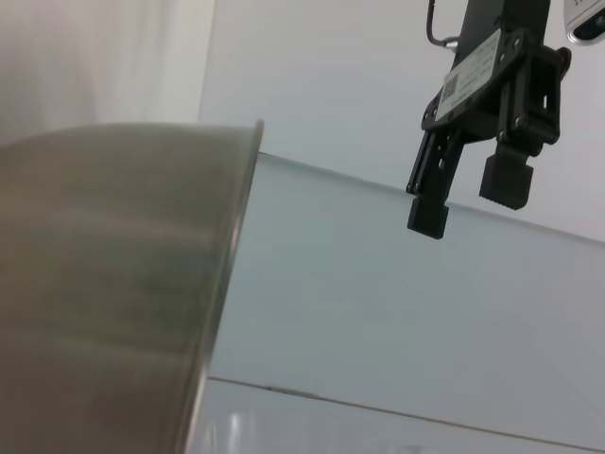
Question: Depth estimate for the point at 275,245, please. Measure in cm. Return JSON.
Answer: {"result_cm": 69.4}

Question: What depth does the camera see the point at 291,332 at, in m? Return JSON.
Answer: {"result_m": 0.597}

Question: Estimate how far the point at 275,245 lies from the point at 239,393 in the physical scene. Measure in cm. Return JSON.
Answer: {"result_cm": 21.3}

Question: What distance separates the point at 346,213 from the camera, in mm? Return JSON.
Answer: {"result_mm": 775}

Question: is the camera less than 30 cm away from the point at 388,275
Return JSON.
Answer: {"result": false}

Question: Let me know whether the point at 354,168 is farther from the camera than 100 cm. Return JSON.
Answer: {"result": false}

